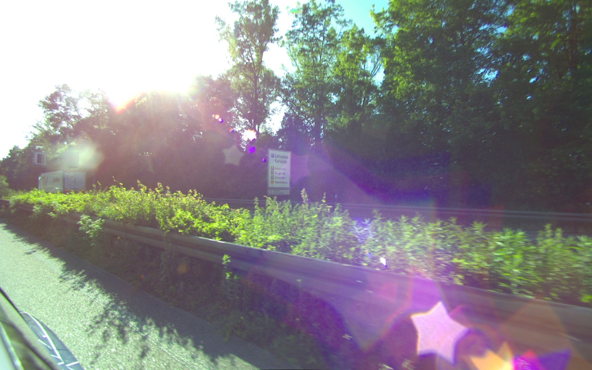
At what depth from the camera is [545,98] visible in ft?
50.9

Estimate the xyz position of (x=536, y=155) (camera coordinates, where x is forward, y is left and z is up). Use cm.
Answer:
(1578, -1257, 140)

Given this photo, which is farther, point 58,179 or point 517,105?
point 58,179

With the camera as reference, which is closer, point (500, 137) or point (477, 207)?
point (500, 137)

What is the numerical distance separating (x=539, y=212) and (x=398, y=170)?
26.9 feet

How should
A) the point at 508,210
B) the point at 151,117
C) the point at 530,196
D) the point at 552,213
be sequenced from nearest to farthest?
the point at 552,213 → the point at 508,210 → the point at 530,196 → the point at 151,117

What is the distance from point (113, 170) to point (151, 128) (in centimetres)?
1763

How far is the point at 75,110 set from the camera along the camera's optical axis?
2461 inches

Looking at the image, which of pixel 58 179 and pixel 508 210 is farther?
pixel 58 179

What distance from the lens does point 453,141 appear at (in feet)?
55.8

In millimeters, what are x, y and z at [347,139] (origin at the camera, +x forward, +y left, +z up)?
(22649, -4168, 3158)

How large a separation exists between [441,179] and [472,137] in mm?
2804

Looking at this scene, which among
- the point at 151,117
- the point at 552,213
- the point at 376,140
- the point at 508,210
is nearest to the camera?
the point at 552,213

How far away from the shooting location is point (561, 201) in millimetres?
14864

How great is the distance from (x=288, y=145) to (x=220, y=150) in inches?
335

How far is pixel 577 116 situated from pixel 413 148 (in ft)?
25.2

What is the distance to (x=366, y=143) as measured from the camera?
71.4ft

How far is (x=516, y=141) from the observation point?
625 inches

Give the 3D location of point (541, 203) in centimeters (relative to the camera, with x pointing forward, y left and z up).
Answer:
(1531, -1246, -94)

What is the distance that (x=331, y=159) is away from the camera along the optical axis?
23.5 meters

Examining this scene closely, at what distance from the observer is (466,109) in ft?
58.3

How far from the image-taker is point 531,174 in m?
15.4

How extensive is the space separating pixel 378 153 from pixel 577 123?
990cm
